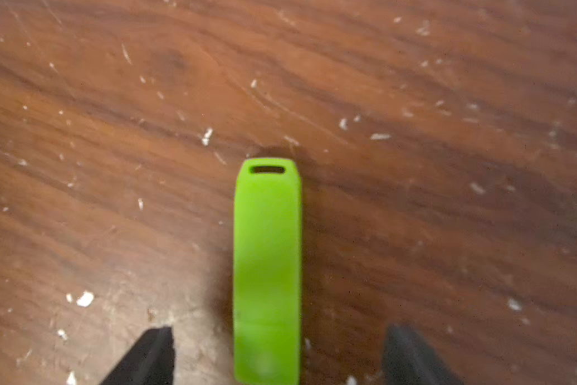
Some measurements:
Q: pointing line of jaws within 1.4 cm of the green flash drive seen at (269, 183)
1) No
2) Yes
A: 1
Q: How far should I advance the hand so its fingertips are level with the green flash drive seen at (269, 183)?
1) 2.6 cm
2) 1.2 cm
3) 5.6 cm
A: 1
